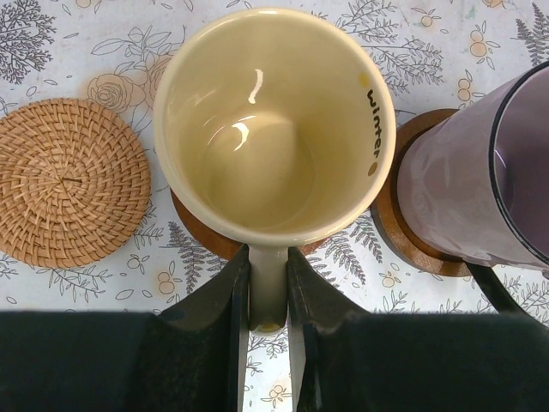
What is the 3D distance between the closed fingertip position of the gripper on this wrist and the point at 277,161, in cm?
4.4

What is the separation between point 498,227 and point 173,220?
166 millimetres

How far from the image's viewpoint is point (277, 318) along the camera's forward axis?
12.4 cm

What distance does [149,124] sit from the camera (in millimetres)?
204

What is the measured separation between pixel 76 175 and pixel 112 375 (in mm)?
193

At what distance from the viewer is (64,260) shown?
0.186m

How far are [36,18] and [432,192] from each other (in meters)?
0.252

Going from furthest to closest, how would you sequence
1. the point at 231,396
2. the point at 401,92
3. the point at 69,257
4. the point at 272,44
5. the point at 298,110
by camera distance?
1. the point at 401,92
2. the point at 69,257
3. the point at 298,110
4. the point at 272,44
5. the point at 231,396

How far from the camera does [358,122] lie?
0.416 feet

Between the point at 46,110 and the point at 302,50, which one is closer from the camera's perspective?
the point at 302,50

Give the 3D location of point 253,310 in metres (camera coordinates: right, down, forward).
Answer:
(-0.008, 0.036, 0.120)

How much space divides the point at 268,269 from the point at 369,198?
42 mm

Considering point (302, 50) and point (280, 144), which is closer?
point (302, 50)

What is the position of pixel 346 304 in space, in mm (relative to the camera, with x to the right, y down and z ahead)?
(17, 23, 83)

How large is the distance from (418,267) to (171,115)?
17.6 cm

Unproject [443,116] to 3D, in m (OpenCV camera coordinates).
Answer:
(0.108, -0.062, 0.216)

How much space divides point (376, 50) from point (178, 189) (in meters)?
0.189

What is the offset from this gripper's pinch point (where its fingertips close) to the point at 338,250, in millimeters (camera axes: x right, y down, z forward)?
(43, 7, 64)

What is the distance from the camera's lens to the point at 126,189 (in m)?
0.193

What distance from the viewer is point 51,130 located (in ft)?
0.629

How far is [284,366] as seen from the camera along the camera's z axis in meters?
0.204

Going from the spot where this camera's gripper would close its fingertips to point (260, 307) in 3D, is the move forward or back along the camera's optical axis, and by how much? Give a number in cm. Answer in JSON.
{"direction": "back", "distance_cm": 2.9}

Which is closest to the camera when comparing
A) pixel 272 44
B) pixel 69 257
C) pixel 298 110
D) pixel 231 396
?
pixel 231 396

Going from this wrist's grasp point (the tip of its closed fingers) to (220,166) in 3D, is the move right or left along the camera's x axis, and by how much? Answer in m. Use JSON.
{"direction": "left", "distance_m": 0.023}

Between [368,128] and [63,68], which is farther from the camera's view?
[63,68]

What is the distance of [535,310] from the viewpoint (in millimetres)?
227

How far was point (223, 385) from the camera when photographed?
0.214 ft
